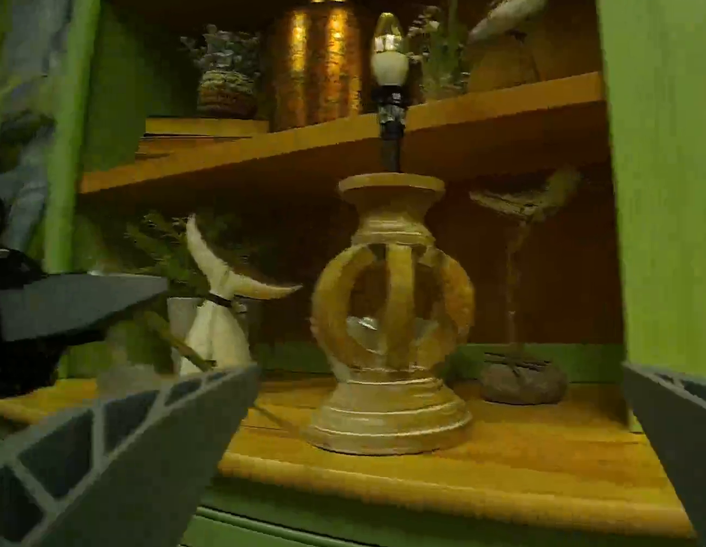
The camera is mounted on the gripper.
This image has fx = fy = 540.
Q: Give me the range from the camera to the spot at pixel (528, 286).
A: 723 millimetres
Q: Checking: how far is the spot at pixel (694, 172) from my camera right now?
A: 379 millimetres
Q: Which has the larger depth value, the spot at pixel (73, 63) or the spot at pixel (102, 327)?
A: The spot at pixel (73, 63)
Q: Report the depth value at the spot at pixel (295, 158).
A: 665 millimetres
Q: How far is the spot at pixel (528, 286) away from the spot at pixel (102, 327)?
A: 588 millimetres
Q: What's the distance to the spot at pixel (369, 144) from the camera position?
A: 601 millimetres
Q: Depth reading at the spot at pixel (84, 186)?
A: 862 millimetres
